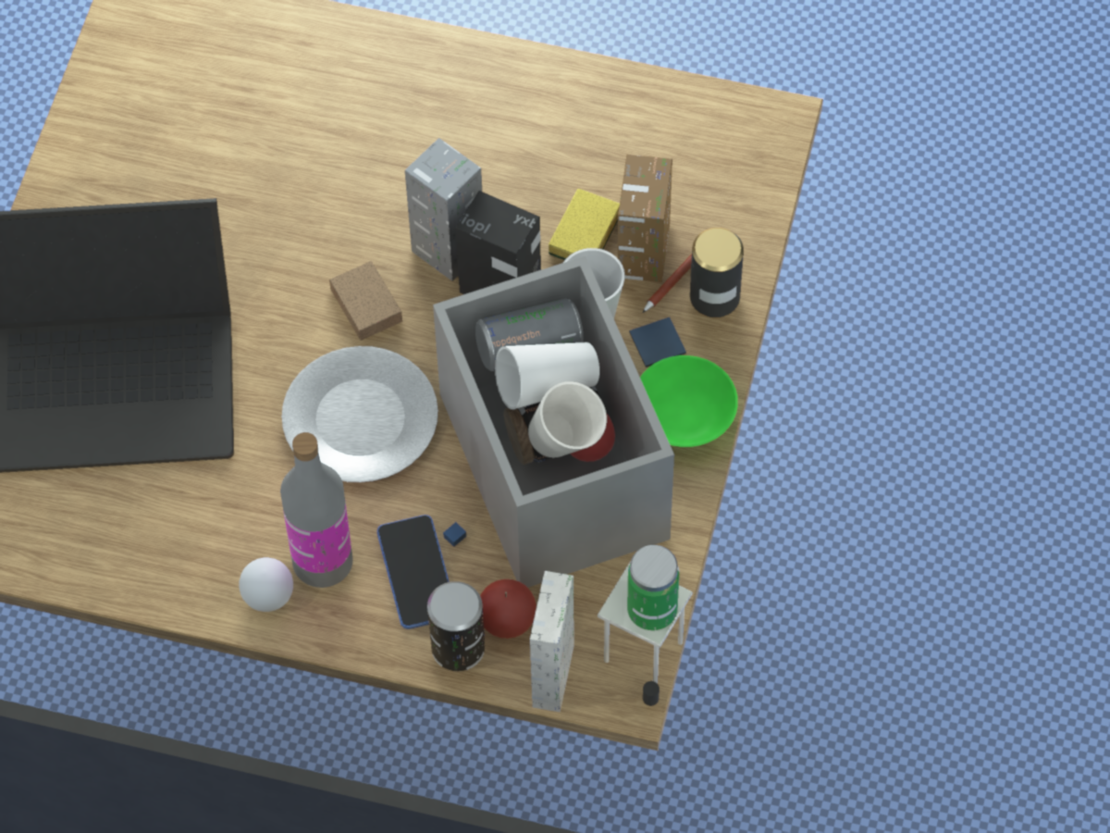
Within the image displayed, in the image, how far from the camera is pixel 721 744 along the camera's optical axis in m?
4.765

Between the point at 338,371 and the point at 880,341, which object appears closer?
the point at 338,371

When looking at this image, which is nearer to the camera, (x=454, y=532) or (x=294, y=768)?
(x=294, y=768)

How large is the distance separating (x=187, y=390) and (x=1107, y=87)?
175.6 centimetres

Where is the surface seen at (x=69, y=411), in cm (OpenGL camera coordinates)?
(-62.0, 0.7, -428.9)

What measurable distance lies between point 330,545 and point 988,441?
130.4 centimetres

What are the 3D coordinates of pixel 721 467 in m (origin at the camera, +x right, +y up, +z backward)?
(0.212, -0.065, -4.254)

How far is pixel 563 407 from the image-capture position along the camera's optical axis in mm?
4124

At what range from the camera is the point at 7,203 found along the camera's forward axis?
522.8 centimetres

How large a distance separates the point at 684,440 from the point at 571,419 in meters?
0.196

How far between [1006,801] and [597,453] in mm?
953

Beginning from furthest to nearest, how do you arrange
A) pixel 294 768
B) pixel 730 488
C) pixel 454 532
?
1. pixel 730 488
2. pixel 454 532
3. pixel 294 768

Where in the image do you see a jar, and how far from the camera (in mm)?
[653, 588], 3894 mm

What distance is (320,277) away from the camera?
439.9 centimetres

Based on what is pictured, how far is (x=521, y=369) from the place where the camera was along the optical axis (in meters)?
4.057

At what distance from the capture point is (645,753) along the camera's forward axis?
4759mm

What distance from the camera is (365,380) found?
431.7 cm

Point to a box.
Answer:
(439, 203)

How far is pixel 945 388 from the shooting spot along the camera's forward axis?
5.049 meters
